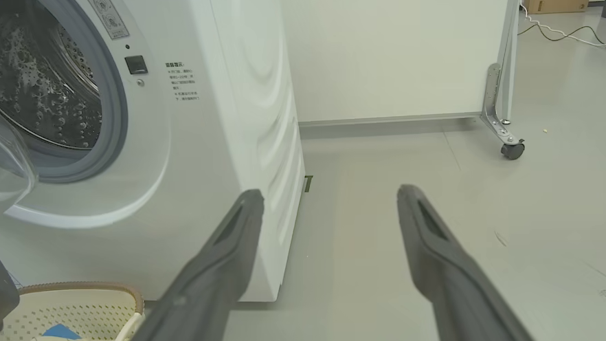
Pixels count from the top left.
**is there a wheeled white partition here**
yes

